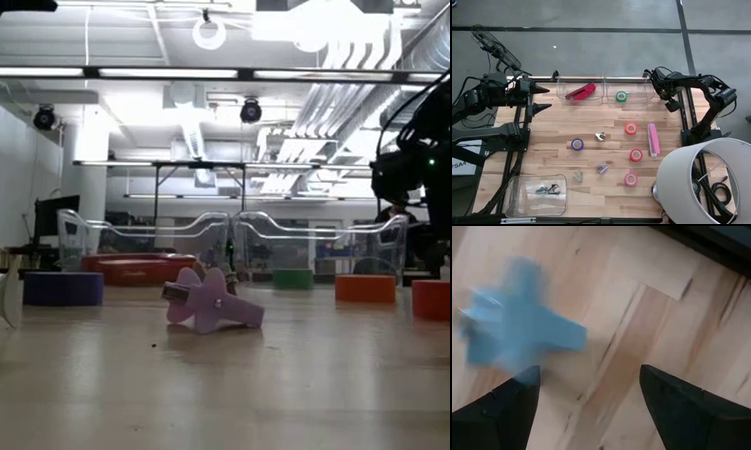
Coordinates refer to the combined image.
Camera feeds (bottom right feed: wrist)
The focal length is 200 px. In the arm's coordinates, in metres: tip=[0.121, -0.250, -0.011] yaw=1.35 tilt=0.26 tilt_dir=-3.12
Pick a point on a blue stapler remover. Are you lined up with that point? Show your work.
Blue stapler remover: pixel (517, 319)
Going straight down, the gripper lands at: (594, 370)
Gap right in the image: about -0.040 m
Gap up in the image: about 0.028 m
Image right, in the arm's axes = (cos(yaw), sin(yaw)) = (cos(1.35), sin(1.35)) = (0.219, 0.976)
Image up, in the arm's axes = (-sin(yaw), cos(yaw)) = (-0.976, 0.219)
Move = gap right * image right + gap up * image up = -0.040 * (0.219, 0.976) + 0.028 * (-0.976, 0.219) = (-0.036, -0.033) m
New position = tip + move = (0.121, -0.250) + (-0.036, -0.033) = (0.085, -0.283) m
Distance to move = sqrt((-0.036)^2 + (-0.033)^2) = 0.049 m
Lined up (within 0.02 m)? 0.049 >= 0.02, so no
